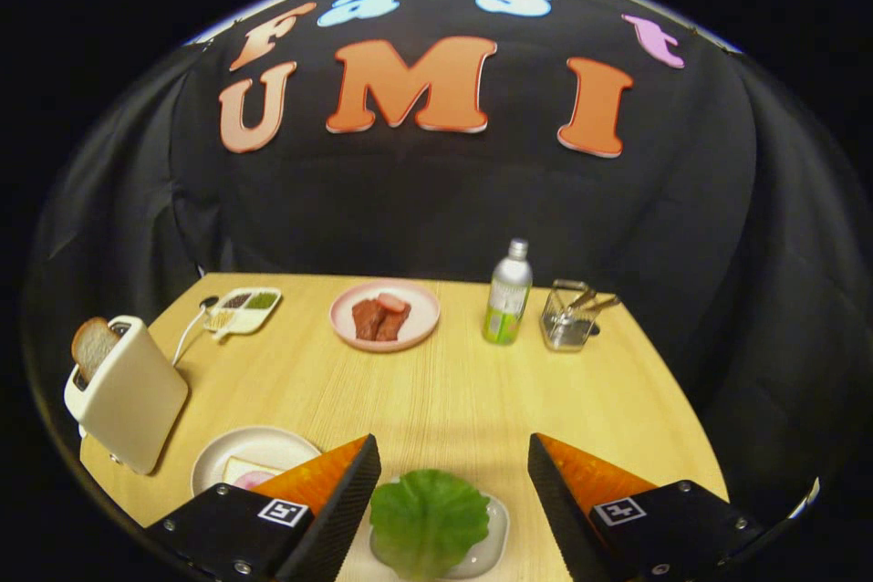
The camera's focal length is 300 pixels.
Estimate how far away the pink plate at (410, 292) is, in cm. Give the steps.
Real size ≈ 21.1 cm
Opposite edges: (329, 315), (439, 315)
Apparent size = 439 − 329 = 110 px
Depth = focal length × real size / apparent size = 300 × 21.1 / 110 = 57.5 cm
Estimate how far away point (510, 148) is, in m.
0.529
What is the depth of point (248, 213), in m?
0.680
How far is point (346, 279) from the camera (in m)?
0.691
